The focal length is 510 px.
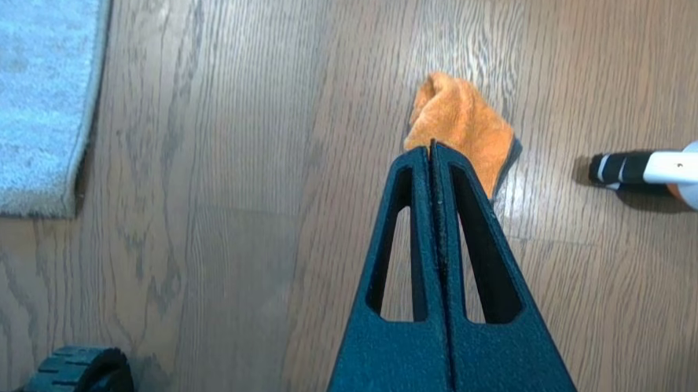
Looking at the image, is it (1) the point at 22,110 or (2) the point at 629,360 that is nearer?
(2) the point at 629,360

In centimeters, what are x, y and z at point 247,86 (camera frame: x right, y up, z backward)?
(-12.4, 13.6, -63.4)

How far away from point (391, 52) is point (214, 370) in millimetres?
442

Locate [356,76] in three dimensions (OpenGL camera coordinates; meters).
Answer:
(0.009, 0.148, -0.624)

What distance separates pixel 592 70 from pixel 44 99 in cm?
67.5

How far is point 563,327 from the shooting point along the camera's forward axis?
0.597 meters

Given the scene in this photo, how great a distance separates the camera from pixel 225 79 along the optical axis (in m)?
0.637

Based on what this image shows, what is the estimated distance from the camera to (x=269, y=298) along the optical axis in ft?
2.056

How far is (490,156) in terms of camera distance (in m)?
0.588

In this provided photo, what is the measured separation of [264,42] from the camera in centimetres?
63.4

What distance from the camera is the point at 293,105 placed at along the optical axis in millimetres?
630

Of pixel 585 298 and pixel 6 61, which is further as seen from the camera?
pixel 6 61

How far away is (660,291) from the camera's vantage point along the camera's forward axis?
0.591 meters

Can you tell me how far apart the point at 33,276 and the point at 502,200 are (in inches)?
22.84

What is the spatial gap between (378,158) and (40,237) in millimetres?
426

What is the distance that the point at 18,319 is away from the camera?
65.2 centimetres

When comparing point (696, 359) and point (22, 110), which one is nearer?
point (696, 359)

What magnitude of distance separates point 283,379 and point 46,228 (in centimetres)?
34.4

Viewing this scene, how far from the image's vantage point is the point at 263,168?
0.631 metres

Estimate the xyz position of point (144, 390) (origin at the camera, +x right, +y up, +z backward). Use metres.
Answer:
(-0.245, -0.234, -0.637)

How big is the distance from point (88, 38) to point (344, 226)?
39.2 centimetres
